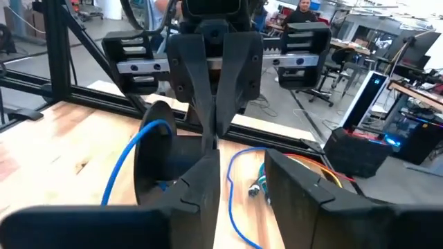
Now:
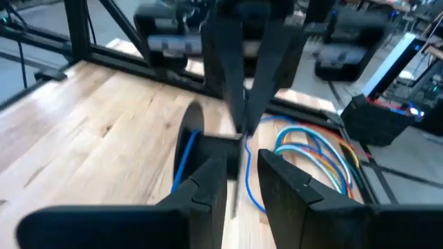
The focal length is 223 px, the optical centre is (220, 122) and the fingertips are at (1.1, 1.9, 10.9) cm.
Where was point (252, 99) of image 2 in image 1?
[218, 100]
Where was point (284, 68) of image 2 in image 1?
[249, 77]
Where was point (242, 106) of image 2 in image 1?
[210, 109]
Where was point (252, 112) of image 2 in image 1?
[220, 112]
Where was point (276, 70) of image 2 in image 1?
[239, 74]
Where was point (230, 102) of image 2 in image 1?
[201, 112]
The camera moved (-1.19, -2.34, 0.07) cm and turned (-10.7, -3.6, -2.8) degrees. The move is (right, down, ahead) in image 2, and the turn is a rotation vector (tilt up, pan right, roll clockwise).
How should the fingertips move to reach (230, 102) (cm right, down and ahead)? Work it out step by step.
Match in image 1: (201, 112)
Lens distortion: small
Corrected for the turn = (201, 112) rotated by (10.7, 3.6, 2.8) degrees = (216, 69)
Shift in y = 69 − 102 = -33 px
Pixels from centre = 69 − 122 = -53 px
Depth = (focal length × move down − pixels from centre × move ahead) / shift = (223 × (-2.34) − (-53) × 0.07) / (-33) = (-521.82 − (-3.71)) / (-33) = -518.11 / (-33) = 15.7 cm
Right of the camera = (x − centre x) × depth / focal length = (230 − 220) × 15.7 / 223 = 0.7 cm
Down from the camera = (y − centre y) × depth / focal length = (102 − 122) × 15.7 / 223 = -1.4 cm
From the fingertips = (right, down, depth) − fingertips = (0.7, -1.4, 15.7) − (1.1, 1.9, 10.9) = (-0.4, -3.3, 4.8) cm
Between the fingers? no
